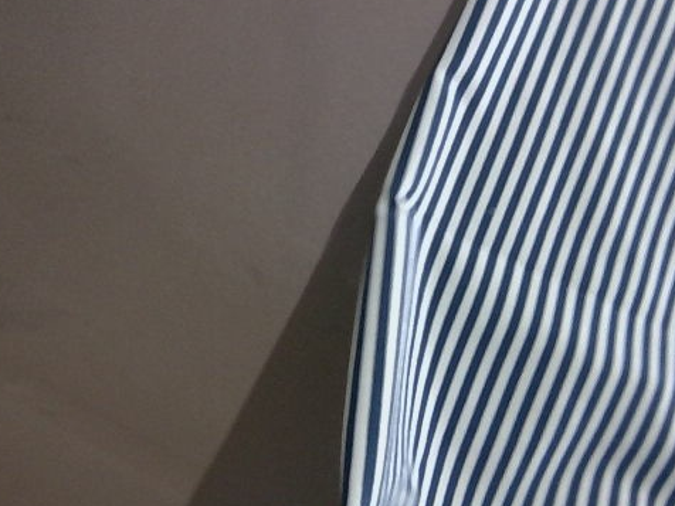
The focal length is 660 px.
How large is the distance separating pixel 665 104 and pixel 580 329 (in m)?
0.086

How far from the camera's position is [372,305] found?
0.192 metres

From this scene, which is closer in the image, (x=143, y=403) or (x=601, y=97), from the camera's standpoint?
(x=143, y=403)

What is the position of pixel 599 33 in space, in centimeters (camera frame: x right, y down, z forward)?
(9.0, -7.6, 23.3)

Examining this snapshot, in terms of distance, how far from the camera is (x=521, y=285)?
223mm

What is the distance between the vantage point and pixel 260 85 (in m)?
0.203

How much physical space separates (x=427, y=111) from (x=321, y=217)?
4.9 centimetres

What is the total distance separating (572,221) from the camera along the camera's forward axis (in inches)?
9.08

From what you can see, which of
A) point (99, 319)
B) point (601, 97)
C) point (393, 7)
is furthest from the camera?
point (601, 97)

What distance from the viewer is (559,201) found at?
229mm

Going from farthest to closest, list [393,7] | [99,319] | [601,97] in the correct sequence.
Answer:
1. [601,97]
2. [393,7]
3. [99,319]

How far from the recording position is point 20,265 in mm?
187

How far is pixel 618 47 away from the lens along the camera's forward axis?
0.771 feet

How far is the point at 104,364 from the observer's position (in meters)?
0.192

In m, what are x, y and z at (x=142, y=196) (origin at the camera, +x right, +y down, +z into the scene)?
(-0.059, -0.017, 0.195)

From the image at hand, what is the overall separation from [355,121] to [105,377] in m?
0.110

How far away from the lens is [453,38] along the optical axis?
0.217 metres

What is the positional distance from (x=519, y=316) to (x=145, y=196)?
12.7 centimetres

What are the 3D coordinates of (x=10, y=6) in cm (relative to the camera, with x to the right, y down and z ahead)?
(-9.6, -7.3, 18.8)

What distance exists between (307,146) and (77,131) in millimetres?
69

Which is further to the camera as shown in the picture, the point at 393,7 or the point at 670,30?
the point at 670,30

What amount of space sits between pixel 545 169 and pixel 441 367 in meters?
0.076
